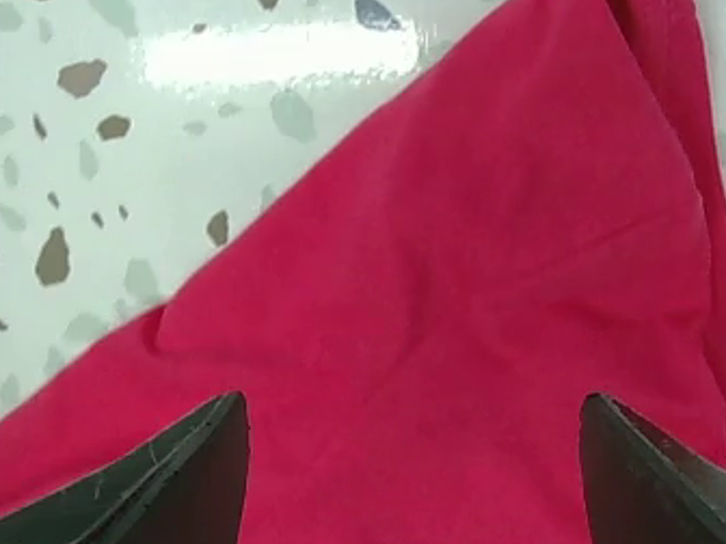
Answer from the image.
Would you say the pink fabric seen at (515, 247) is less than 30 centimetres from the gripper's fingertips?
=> Yes.
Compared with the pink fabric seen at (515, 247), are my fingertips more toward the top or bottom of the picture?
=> Bottom.
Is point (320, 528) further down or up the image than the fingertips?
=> Down.
